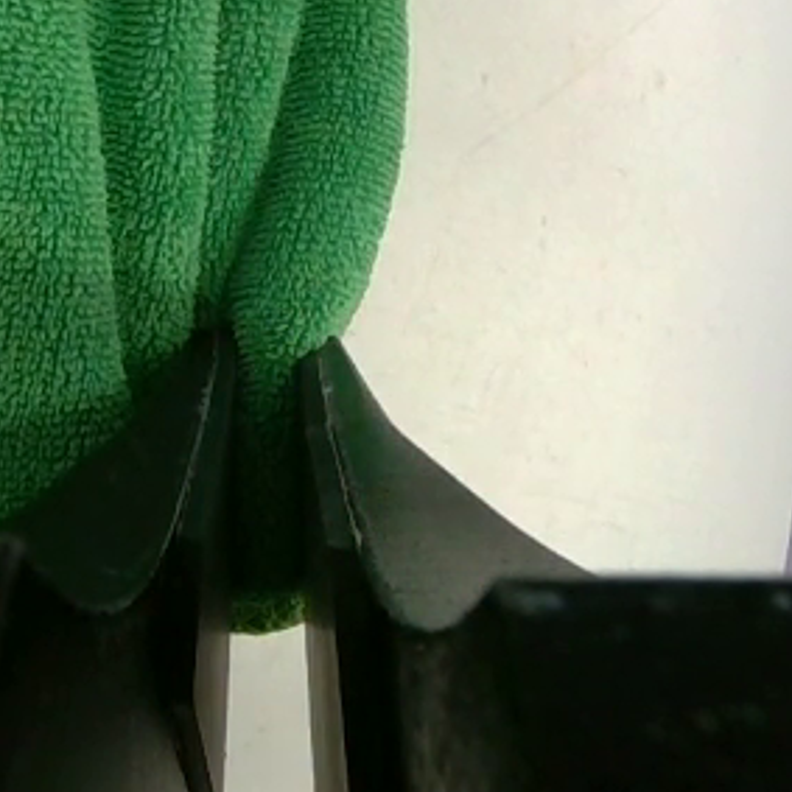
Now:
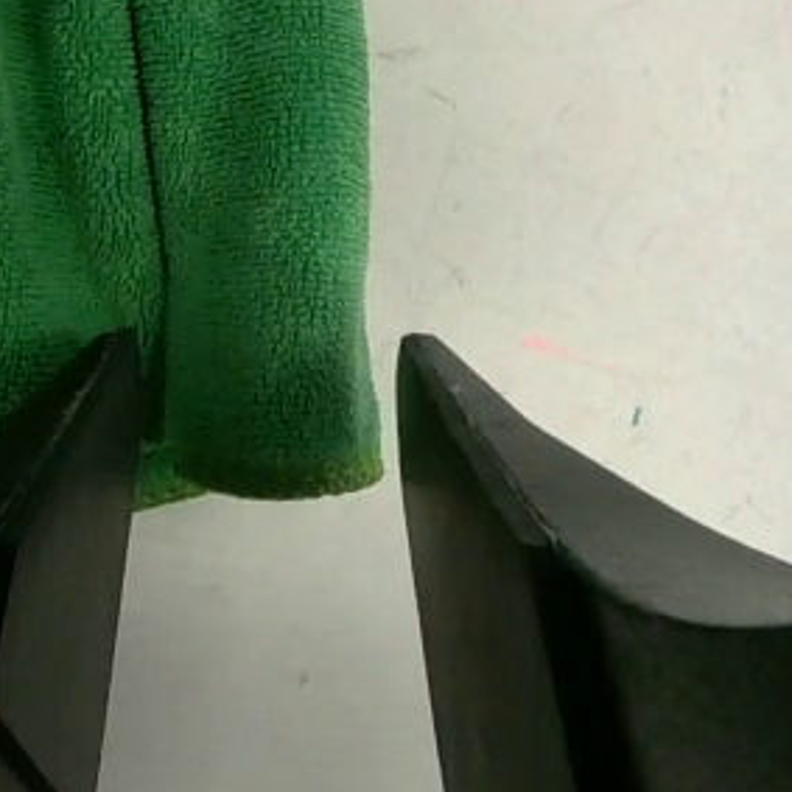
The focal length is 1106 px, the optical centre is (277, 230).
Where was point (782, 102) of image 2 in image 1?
[579, 222]
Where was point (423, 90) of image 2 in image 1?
hidden
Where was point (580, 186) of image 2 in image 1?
[444, 335]
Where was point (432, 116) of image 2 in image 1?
hidden
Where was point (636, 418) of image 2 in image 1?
hidden
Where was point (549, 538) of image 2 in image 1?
on the gripper
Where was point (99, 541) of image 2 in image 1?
on the gripper
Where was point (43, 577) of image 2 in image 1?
on the gripper
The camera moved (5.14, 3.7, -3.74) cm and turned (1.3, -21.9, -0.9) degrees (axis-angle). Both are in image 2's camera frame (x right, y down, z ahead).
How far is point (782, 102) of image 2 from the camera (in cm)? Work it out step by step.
Same point in image 1: (579, 222)
Lens distortion: small
Corrected for the turn = (579, 222) rotated by (-1.3, 21.9, 0.9) degrees = (1116, 258)
Disparity in x = 1116 - 782 = 334 px
Pixels from centre = 1116 - 277 = 839 px
Depth = (focal length * move right - pixels from centre * move ahead) / disparity = (1106 * 5.14 - 839 * (-3.74)) / 334 = (5684.84 - (-3137.86)) / 334 = 8822.7 / 334 = 26.4 cm
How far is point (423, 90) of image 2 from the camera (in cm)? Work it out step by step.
Same point in image 1: hidden, so can't triangulate
Estimated depth ~ 21.2 cm
